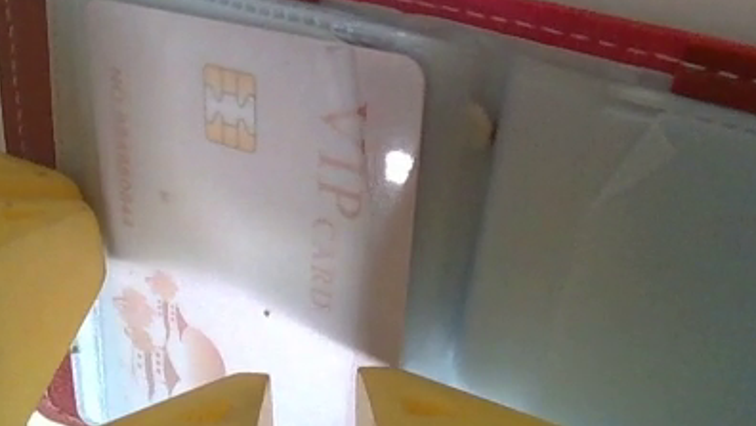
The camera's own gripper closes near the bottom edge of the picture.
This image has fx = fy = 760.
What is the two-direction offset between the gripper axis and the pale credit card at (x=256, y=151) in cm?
0.7cm to the left, then 2.6cm up
